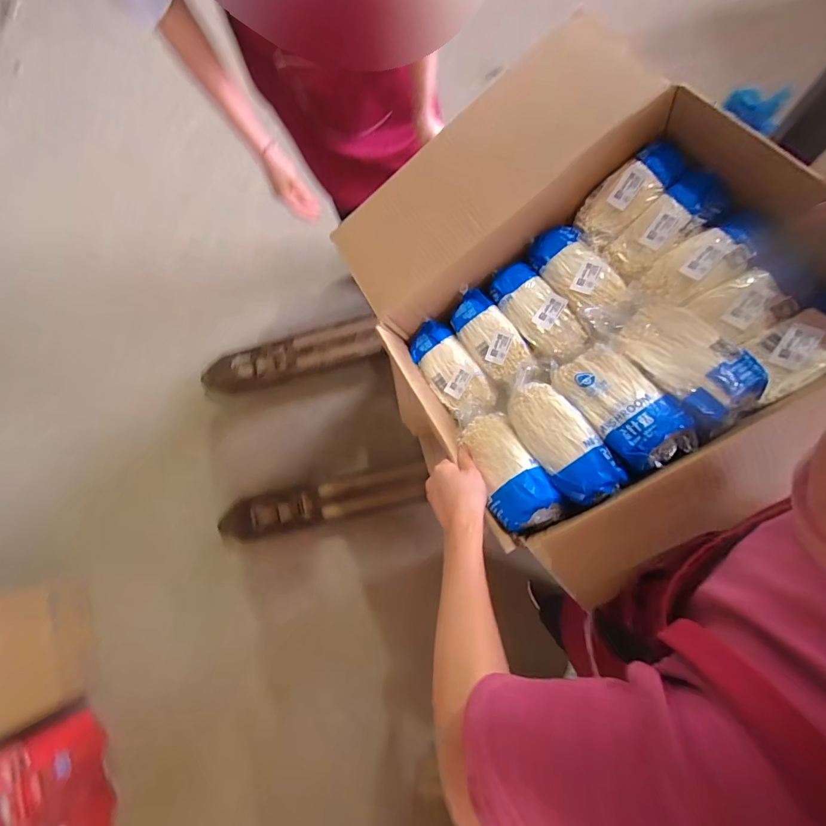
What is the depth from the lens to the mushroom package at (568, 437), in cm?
48.8
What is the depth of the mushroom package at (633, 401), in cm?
48.7
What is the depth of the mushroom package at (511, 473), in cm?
50.3
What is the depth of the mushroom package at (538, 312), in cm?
60.9
